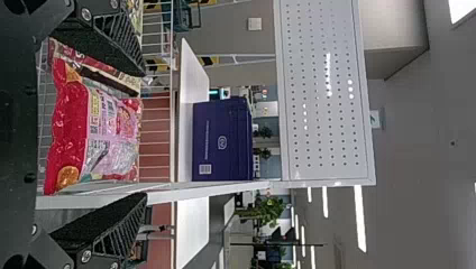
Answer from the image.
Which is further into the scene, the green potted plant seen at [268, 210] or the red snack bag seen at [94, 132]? the green potted plant
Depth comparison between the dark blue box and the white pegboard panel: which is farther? the dark blue box
